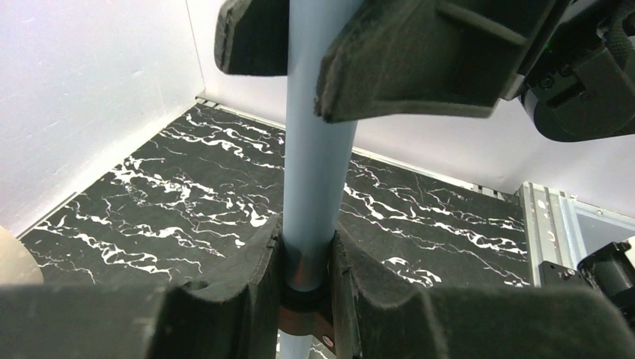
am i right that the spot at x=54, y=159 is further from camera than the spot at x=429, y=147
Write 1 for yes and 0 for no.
0
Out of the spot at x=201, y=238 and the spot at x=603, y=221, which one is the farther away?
The spot at x=603, y=221
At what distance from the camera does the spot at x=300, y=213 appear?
10.1 cm
